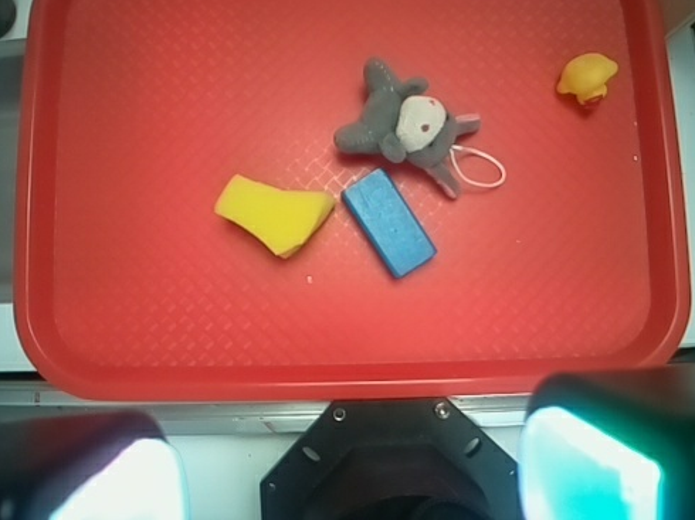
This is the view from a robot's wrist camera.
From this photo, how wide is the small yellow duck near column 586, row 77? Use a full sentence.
The small yellow duck near column 586, row 77 has a width of 3 cm.
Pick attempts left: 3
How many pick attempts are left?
There are 3 pick attempts left.
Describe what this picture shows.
A robot gripper is above a red tray that holds a grey plush animal, a blue block, a yellow piece that looks like sponge, and a small yellow toy.
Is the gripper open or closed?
It is open.
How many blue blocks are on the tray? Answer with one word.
One
